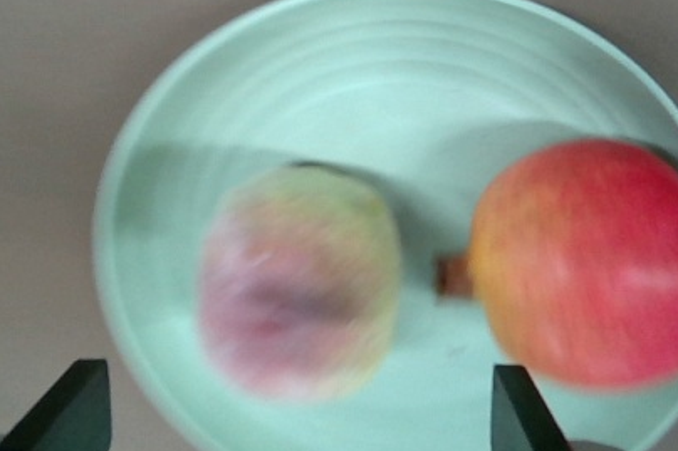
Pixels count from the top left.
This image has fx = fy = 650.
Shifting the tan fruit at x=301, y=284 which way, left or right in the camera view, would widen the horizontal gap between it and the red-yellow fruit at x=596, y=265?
Left.

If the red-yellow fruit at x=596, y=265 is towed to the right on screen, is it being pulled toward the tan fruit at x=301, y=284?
No.

